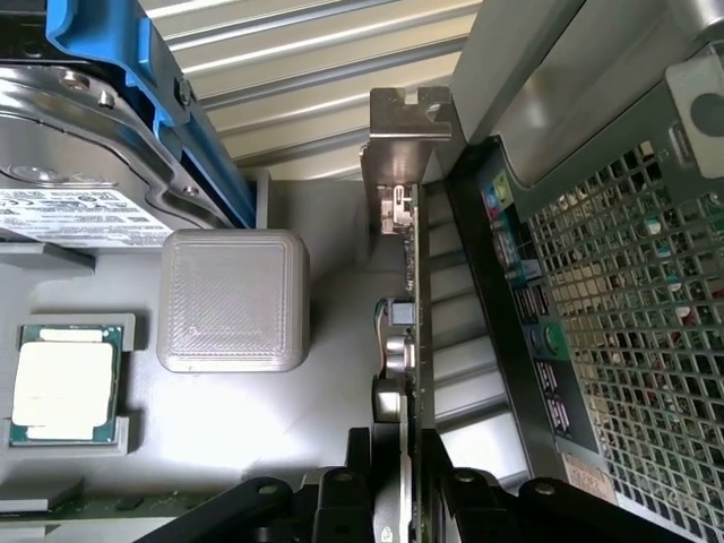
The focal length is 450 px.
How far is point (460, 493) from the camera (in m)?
0.093
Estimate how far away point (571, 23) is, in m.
0.123
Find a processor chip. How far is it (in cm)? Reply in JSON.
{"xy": [63, 384], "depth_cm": 20.0}
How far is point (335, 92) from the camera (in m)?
0.247
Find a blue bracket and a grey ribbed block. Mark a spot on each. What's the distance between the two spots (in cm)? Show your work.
Blue bracket: pixel (169, 93), depth ≈ 9.5 cm
Grey ribbed block: pixel (232, 299), depth ≈ 8.0 cm
Offset in the image plane ≈ 4.7 cm
Depth offset = 9.5 - 8.0 = 1.5 cm
Straight-line distance = sqrt(offset in the image plane^2 + depth offset^2) = sqrt(4.7^2 + 1.5^2) = 4.9 cm
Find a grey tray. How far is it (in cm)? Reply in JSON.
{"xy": [295, 408], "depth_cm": 21.6}
